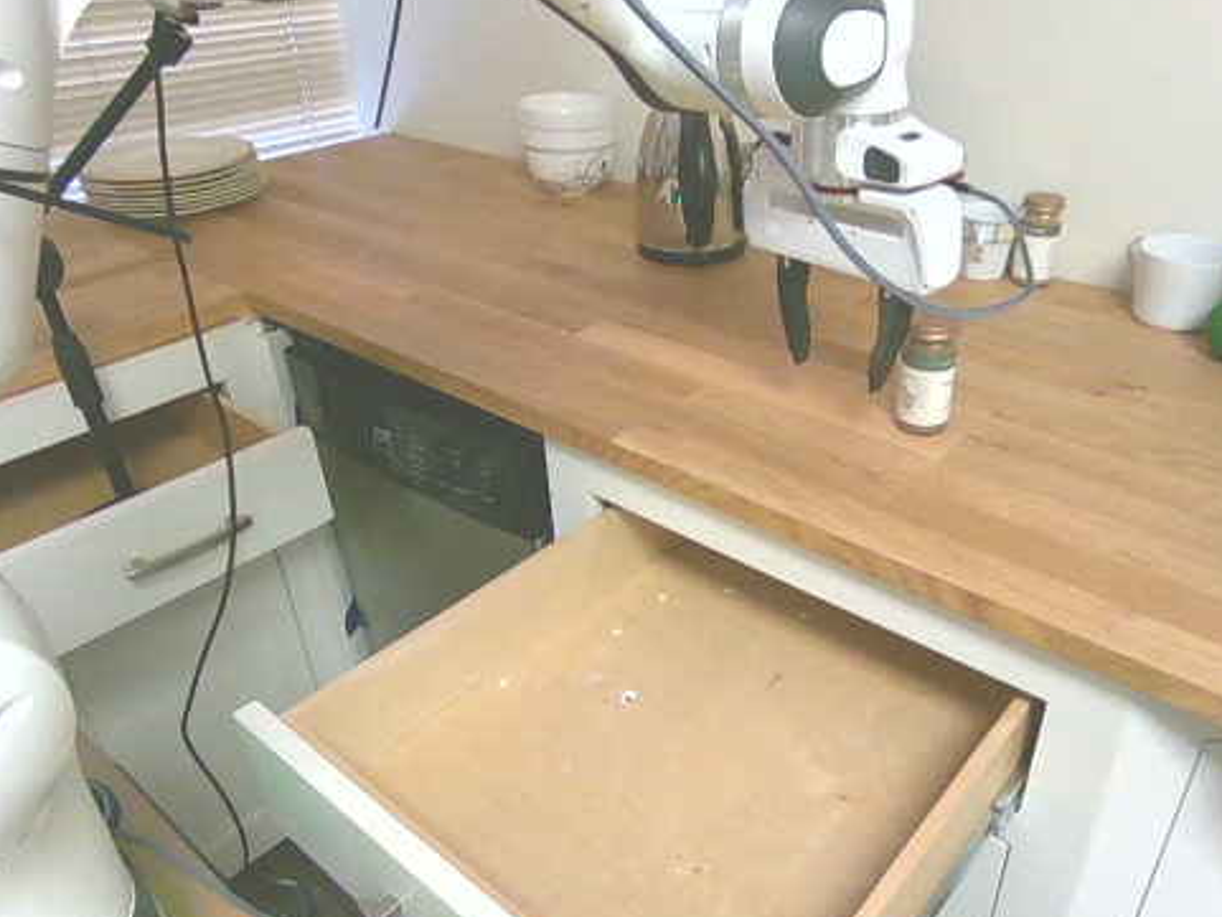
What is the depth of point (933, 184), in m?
0.715
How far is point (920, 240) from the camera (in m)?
0.715
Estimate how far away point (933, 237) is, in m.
0.708
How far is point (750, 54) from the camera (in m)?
0.626
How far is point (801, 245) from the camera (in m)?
0.811
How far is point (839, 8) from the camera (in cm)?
61.1
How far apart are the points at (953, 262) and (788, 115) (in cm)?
17.1
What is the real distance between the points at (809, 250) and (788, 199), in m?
0.045
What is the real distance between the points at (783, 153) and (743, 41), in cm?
18.8
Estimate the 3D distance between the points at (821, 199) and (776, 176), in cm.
4.9
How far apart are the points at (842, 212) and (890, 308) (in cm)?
8.4
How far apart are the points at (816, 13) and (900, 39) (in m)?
0.110
